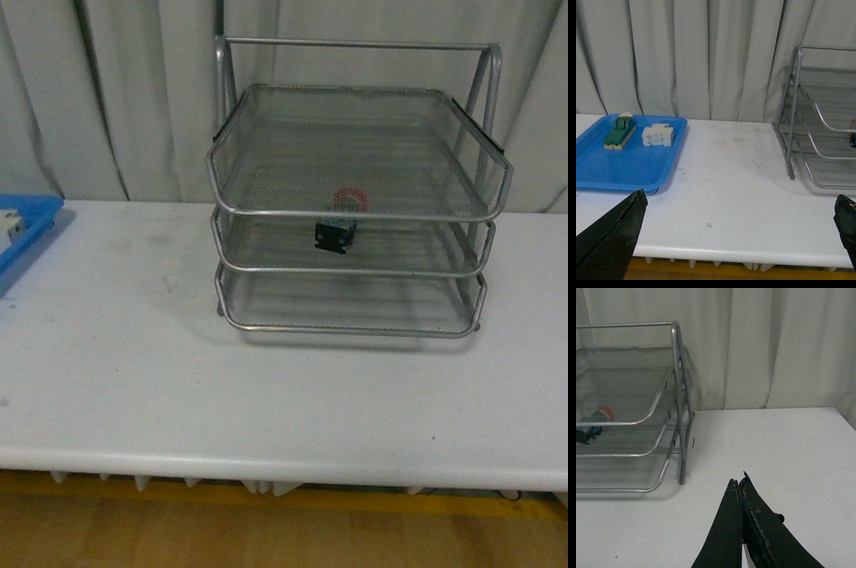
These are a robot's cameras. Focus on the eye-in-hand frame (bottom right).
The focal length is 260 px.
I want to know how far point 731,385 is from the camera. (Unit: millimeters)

699 millimeters

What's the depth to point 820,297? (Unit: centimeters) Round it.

58 centimeters

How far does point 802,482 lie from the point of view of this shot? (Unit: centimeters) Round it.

50 centimeters

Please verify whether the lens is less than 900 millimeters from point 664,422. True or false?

true

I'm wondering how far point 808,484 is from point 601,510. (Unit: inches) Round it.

15 inches

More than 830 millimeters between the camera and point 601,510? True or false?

false

